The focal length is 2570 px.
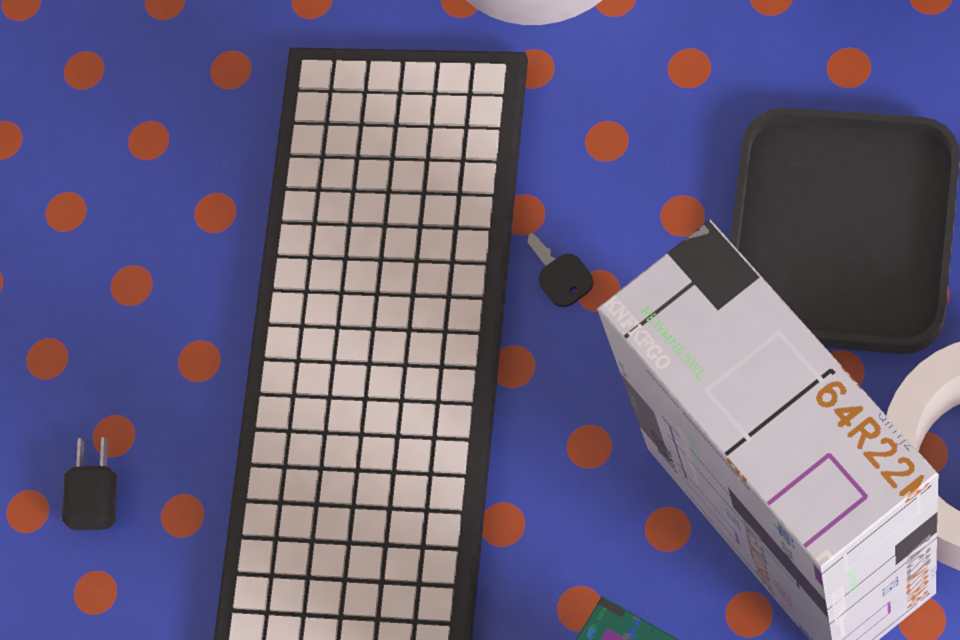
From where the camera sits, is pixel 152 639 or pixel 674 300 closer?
pixel 674 300

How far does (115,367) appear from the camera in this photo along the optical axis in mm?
1366

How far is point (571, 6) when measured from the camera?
4.520ft

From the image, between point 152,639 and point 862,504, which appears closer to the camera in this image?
point 862,504

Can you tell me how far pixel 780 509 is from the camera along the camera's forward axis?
105.7cm

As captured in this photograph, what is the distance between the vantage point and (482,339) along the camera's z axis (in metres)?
1.323

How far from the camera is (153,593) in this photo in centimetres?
132.2

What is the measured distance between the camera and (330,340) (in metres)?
1.333

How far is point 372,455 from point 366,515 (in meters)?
0.031

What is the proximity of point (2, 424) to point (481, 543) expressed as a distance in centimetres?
26.9

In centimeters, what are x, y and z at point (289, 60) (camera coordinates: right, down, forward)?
(-10.3, -14.0, 139.4)

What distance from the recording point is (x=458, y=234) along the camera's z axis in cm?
134.1

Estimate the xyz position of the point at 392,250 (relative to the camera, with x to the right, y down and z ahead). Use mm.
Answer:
(-46, -36, 1344)

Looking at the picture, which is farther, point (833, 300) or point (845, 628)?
point (833, 300)

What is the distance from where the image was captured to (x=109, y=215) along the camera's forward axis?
1.396 meters

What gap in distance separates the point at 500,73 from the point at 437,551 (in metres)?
0.261

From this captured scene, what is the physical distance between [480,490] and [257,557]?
11.8 cm

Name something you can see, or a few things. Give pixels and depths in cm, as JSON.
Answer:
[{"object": "keyboard", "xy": [375, 348], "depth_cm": 132.8}, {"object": "box", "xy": [775, 441], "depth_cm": 106.7}]
